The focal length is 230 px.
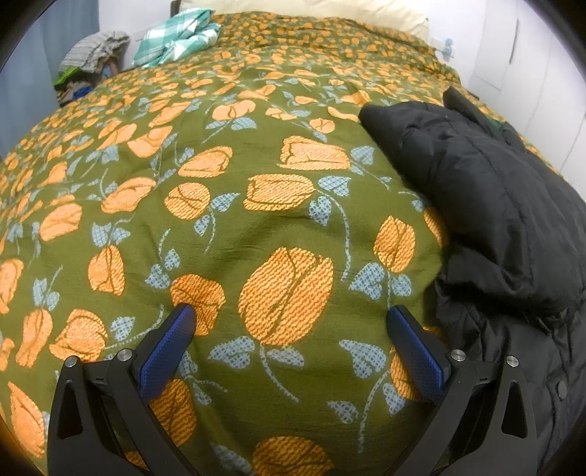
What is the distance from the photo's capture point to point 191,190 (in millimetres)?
111

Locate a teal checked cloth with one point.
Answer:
[179, 34]

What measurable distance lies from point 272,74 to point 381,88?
0.590 feet

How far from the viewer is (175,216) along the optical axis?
0.100 m

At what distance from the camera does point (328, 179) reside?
0.117 meters

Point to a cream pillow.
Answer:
(311, 9)

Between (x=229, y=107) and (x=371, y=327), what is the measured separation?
19.0 cm

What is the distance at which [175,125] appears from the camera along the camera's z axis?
156 mm

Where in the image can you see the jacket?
[494,204]

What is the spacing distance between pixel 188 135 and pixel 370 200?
0.447ft

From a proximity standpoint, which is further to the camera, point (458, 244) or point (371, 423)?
point (458, 244)

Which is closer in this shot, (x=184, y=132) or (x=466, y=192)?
(x=466, y=192)

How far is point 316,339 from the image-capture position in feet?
0.253

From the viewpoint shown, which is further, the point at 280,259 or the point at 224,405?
the point at 280,259

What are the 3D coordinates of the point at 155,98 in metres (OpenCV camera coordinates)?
(-0.186, -0.197, 0.221)

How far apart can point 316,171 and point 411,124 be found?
0.322 ft

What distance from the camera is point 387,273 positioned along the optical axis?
0.094m

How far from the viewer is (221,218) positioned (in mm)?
100

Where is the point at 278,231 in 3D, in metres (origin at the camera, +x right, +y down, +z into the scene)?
(-0.005, -0.005, 0.097)

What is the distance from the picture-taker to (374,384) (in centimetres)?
7.0
